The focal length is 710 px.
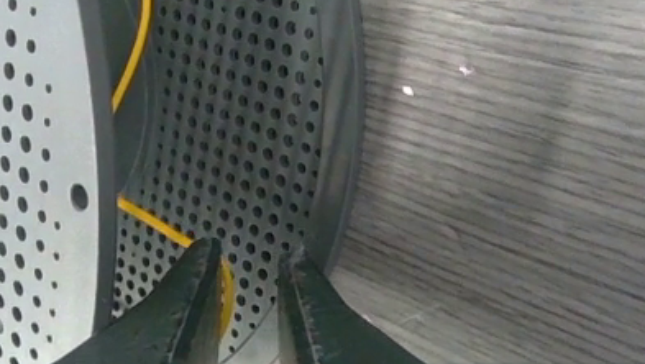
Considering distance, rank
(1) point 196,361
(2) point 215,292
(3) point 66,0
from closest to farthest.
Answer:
(3) point 66,0, (1) point 196,361, (2) point 215,292

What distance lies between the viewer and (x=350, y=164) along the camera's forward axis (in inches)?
5.55

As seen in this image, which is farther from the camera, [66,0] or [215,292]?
[215,292]

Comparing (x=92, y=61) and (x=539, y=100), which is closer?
(x=92, y=61)

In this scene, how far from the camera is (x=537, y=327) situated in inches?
5.08

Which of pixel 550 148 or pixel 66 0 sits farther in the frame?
pixel 550 148

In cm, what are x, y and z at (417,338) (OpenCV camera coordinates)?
(1.9, 3.1, 14.4)

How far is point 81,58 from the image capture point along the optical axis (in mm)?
90

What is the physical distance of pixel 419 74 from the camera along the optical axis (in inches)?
5.27

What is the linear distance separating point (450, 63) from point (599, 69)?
0.025 meters

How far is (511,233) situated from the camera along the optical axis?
0.129 m

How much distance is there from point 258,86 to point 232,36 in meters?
0.012

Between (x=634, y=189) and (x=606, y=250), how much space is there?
0.037 ft

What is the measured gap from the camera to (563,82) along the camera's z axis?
0.119 metres

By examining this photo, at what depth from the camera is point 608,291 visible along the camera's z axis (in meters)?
0.121

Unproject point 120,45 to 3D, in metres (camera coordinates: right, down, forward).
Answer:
(-0.048, -0.032, 0.164)

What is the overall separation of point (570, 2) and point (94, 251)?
83 mm

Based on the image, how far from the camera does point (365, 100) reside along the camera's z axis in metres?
0.141

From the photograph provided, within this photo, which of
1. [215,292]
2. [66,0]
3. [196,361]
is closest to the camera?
[66,0]

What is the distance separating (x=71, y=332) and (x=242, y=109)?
6.2 cm

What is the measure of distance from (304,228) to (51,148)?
0.062 m

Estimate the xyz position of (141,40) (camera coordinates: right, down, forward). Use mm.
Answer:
(-41, -32, 157)

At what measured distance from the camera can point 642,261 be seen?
0.384 feet
